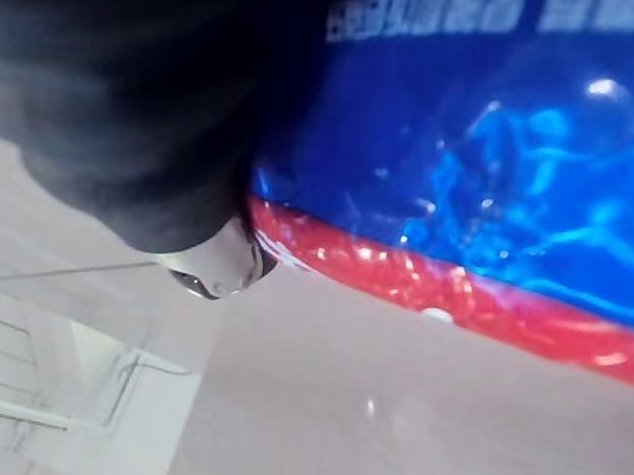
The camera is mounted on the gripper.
Compare the surface at <265, 247> with the surface at <31, 152>: which one is closer to the camera?
A. the surface at <265, 247>
B. the surface at <31, 152>

B.

Estimate the camera's range to the surface at <59, 151>.
A. 36.7 centimeters
B. 20.0 centimeters
C. 6.0 centimeters
D. 10.9 centimeters

C.

The surface at <586, 357> and the surface at <212, 231>: distance?
A. 1.6 centimeters
B. 7.4 centimeters
C. 2.7 centimeters
D. 4.5 centimeters

B.

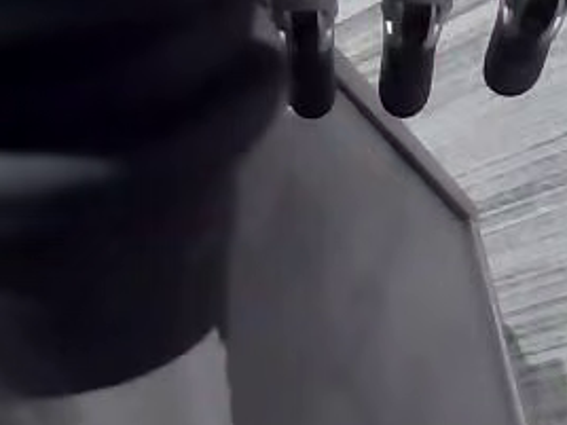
Compare the surface at <549, 189> with the surface at <517, 17>: which one is closer to the camera?
A. the surface at <517, 17>
B. the surface at <549, 189>

A.

Estimate the camera's range to the surface at <534, 96>.
A. 750.2 centimeters
B. 155.2 centimeters
C. 70.6 centimeters
D. 341.2 centimeters

C.

The surface at <534, 96> and the surface at <487, 199>: distance?
A. 20.9 centimeters
B. 7.5 centimeters
C. 12.5 centimeters

C.

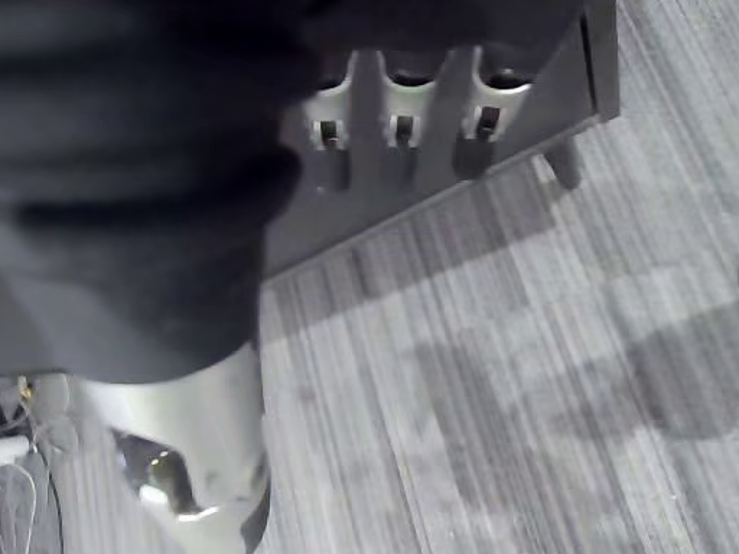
Compare the surface at <684, 10> with the surface at <188, 325>: which one is closer to the camera?
A. the surface at <188, 325>
B. the surface at <684, 10>

A.

Estimate the camera's range to the surface at <729, 247>.
A. 54.7 centimeters
B. 27.0 centimeters
C. 13.3 centimeters

A.

The surface at <497, 433> and the surface at <188, 325>: distance?
A. 113.7 centimeters
B. 21.8 centimeters
C. 37.8 centimeters
D. 65.6 centimeters

D.

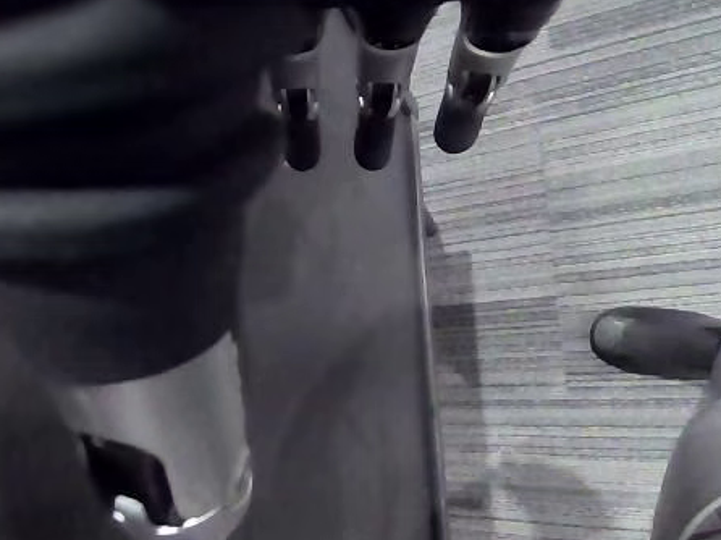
Compare the surface at <629, 44> with the surface at <186, 233>: which one is closer to the camera?
A. the surface at <186, 233>
B. the surface at <629, 44>

A.

Estimate the camera's range to the surface at <215, 511>.
A. 18.2 centimeters
B. 38.7 centimeters
C. 4.0 centimeters
D. 8.6 centimeters

D.

The surface at <186, 233> and the surface at <215, 511>: distance?
A. 3.0 centimeters
B. 5.6 centimeters

B.

